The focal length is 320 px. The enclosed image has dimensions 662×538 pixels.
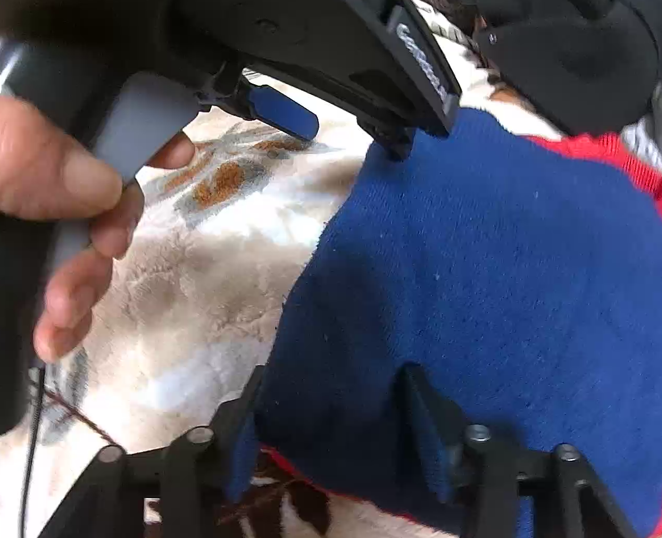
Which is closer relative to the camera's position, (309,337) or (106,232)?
(106,232)

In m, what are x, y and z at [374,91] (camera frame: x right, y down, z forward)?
(0.012, -0.052, 0.083)

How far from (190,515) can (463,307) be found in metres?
0.10

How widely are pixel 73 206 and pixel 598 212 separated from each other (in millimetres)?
211

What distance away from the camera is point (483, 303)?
0.11m

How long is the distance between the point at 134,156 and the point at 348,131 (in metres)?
0.17

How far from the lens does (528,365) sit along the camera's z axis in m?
0.10

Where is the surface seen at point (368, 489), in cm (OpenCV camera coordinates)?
(1.2, 7.1, 8.5)

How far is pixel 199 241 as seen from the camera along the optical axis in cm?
14.1

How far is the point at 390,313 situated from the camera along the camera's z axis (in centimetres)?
10.8

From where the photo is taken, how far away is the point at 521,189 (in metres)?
0.13

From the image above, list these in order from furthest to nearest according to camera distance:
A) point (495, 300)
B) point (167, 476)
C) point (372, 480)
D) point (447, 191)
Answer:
point (447, 191)
point (495, 300)
point (372, 480)
point (167, 476)

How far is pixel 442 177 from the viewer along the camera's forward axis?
13.9cm

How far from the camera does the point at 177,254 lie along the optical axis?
0.459ft

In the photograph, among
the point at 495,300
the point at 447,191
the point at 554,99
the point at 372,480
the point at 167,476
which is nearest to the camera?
the point at 167,476

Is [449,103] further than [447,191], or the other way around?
[447,191]

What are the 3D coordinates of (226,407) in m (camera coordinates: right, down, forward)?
(-0.032, 0.041, 0.085)

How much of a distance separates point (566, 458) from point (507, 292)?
0.07m

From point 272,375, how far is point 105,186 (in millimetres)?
76

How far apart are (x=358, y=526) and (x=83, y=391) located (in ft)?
0.43

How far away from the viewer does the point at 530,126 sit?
0.23 meters

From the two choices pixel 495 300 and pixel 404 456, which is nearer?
pixel 404 456

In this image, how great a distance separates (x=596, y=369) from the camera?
0.291ft
